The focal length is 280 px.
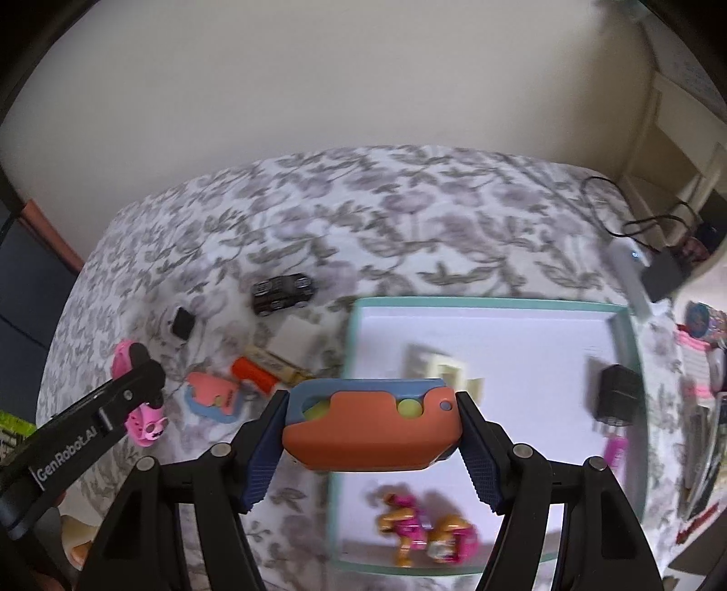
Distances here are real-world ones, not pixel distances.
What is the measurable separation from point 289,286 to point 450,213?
0.212 metres

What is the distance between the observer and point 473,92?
0.316m

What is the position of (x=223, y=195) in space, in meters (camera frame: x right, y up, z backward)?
(-0.265, 0.228, -0.425)

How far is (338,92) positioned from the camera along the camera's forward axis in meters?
0.347

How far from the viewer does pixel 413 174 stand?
365 millimetres

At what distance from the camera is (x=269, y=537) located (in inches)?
7.31

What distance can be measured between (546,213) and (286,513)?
0.458m

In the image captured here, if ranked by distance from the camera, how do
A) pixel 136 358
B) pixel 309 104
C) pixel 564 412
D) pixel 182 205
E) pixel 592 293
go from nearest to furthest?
pixel 136 358
pixel 564 412
pixel 592 293
pixel 309 104
pixel 182 205

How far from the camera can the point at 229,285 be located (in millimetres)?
319

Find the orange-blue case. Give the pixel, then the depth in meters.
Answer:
[370, 428], 0.097 meters

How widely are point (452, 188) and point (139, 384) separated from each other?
39.7cm

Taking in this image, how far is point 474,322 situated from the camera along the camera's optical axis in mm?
252

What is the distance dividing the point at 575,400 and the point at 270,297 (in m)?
0.319

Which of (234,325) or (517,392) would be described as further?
(234,325)

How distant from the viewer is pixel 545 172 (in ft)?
1.136

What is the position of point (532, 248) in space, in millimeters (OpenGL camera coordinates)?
(193, 84, -283)

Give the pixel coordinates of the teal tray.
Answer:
(629,336)

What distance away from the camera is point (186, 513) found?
197 mm

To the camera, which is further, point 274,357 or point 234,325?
point 234,325
